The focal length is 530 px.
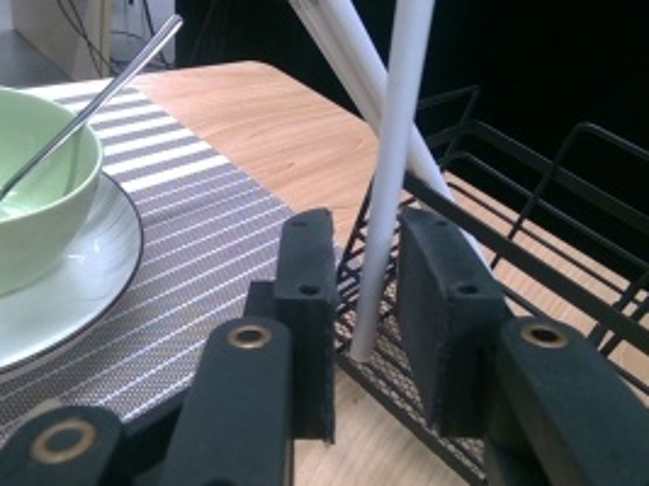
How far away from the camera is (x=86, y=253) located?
0.277m

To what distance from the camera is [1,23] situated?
1.765 m

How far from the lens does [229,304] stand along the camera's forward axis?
293mm

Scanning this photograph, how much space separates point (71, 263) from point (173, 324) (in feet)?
0.204

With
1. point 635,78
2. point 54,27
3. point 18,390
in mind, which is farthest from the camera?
point 54,27

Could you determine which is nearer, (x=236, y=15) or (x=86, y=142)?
(x=86, y=142)

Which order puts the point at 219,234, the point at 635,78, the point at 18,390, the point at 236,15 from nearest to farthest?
the point at 18,390, the point at 219,234, the point at 635,78, the point at 236,15

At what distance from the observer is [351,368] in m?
0.244

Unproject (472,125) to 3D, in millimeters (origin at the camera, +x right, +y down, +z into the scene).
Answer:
(69, -55, 246)

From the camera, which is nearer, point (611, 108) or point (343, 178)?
point (343, 178)

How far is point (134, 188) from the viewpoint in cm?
34.9

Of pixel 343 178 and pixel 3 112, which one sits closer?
pixel 3 112

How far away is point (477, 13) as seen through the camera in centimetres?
81.3

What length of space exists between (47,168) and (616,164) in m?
0.747

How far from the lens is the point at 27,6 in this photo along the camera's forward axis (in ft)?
5.306

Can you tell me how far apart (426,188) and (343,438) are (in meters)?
0.132

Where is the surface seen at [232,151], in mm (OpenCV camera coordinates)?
(-74, -73, 418)

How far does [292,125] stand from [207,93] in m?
0.086

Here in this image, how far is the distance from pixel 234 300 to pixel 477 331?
0.765 feet

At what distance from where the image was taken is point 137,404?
0.232m

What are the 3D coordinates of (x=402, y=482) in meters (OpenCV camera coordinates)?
(0.035, 0.107, 0.240)

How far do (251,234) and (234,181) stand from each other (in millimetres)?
60

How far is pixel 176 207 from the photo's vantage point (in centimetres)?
34.5
